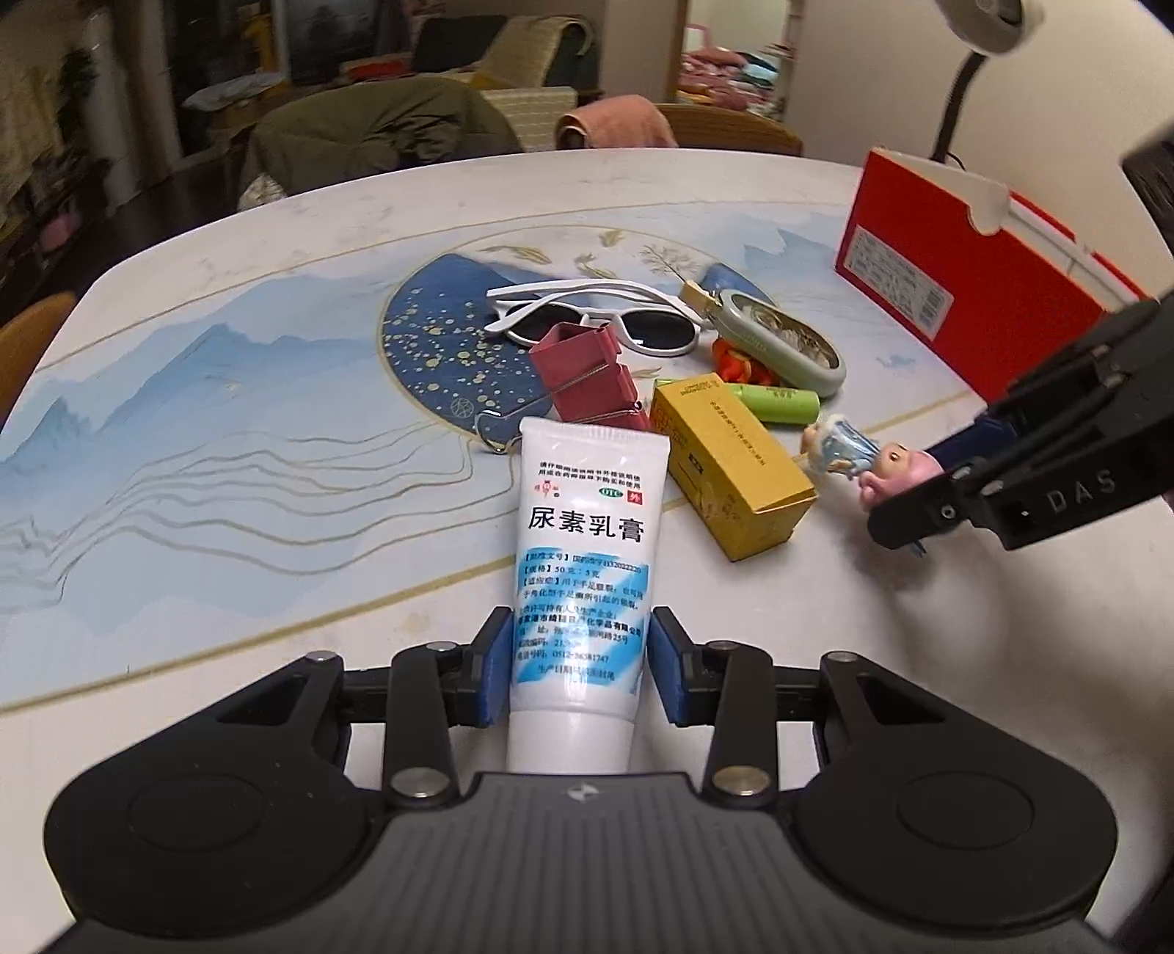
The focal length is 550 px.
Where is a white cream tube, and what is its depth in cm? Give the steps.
Pixel: (579, 543)
Edge pixels: (515, 593), (651, 600)
Size in the image = √((651 − 515)² + (600 − 593)²) = 136 px
Actual size ≈ 3.7 cm
Distance from the camera = focal length × actual size ÷ size in the image = 550 × 3.7 ÷ 136 = 15.0 cm
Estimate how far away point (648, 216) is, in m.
0.422
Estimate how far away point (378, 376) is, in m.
0.266
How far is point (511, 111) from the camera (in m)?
1.593
